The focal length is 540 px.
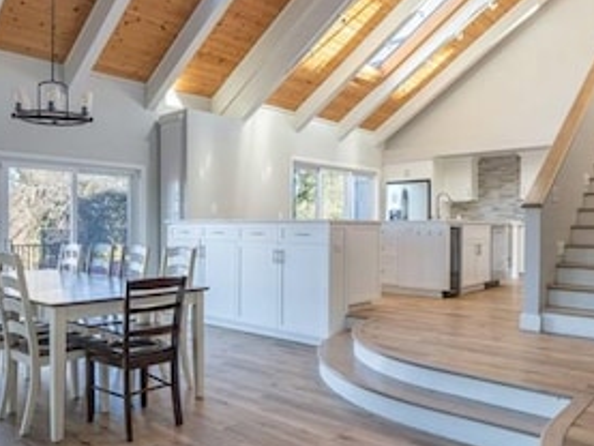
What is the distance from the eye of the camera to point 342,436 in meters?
3.07

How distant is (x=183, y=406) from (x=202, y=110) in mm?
4910

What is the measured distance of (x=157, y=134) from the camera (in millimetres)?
7015

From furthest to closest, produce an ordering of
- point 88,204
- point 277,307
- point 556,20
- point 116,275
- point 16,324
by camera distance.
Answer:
point 556,20 → point 88,204 → point 277,307 → point 116,275 → point 16,324

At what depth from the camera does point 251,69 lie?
712 centimetres

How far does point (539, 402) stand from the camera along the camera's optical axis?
9.90ft

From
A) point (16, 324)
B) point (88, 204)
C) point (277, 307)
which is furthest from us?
point (88, 204)

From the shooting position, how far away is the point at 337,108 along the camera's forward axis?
9046mm

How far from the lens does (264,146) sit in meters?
7.93

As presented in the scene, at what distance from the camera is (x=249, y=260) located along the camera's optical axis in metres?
5.69

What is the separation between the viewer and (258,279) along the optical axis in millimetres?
5601

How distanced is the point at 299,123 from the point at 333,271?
12.7 ft

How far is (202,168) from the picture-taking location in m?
6.91

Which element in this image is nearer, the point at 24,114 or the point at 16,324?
the point at 16,324

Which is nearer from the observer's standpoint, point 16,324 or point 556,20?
point 16,324

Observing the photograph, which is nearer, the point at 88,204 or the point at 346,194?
the point at 88,204

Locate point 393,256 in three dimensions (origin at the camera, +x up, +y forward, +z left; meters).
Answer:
(-0.43, 7.12, -1.21)

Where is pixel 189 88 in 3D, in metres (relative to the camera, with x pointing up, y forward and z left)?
(1.81, 7.32, 1.49)

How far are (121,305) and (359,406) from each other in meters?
1.66

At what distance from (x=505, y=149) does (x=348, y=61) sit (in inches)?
125

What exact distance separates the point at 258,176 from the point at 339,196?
93.0 inches

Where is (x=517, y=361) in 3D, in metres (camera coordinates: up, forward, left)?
(-0.89, 3.59, -1.40)

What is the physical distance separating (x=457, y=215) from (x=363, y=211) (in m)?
1.67
